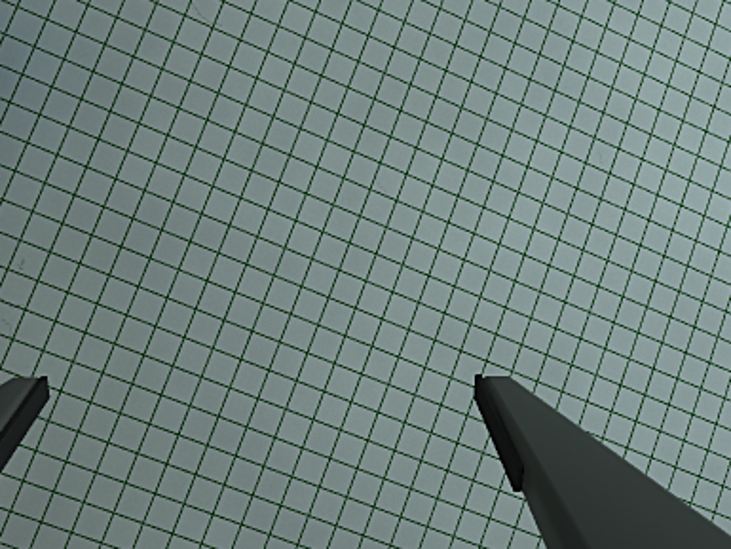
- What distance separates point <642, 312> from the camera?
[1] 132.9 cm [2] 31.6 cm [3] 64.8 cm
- 2
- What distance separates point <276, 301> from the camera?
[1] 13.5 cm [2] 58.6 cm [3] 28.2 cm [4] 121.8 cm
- 3
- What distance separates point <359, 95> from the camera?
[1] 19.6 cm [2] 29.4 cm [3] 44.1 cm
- 2
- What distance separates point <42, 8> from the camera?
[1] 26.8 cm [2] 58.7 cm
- 1
